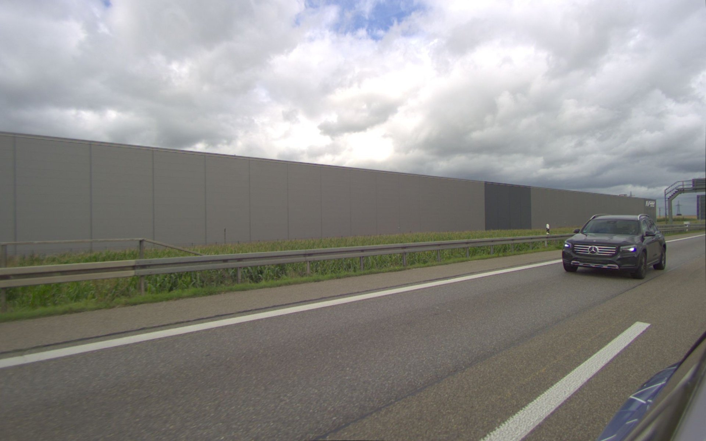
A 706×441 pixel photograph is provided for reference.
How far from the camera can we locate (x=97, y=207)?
4866cm

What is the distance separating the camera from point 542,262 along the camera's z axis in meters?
12.4

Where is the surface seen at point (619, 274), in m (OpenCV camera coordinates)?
(7.33, 1.51, 9.86)

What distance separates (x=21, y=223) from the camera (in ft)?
144

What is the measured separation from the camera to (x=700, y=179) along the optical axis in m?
47.1

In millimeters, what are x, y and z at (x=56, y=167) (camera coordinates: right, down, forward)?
(-36802, -6008, 46072)

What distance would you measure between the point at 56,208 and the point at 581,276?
185 ft

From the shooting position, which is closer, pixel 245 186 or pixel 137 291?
pixel 137 291

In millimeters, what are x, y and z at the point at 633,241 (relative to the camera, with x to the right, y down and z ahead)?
(7292, 621, 9354)

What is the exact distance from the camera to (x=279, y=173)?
65559 millimetres

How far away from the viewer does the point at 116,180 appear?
50085 millimetres

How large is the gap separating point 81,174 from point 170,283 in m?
45.1

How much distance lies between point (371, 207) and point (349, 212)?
6.37 metres

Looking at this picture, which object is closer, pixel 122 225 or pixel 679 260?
pixel 679 260

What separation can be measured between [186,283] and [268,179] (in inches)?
2055

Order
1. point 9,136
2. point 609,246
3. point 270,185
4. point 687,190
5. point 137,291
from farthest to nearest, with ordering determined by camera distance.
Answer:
point 270,185 > point 687,190 > point 9,136 > point 137,291 > point 609,246

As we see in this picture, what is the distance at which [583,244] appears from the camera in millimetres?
10048

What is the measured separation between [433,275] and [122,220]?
52.8m

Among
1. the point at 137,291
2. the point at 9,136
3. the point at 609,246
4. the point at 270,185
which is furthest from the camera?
the point at 270,185

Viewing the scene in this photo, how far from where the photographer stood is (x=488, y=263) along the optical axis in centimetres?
1234

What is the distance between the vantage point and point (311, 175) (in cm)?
6976

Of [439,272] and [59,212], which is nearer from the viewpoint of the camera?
[439,272]

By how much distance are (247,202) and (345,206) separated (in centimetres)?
2112
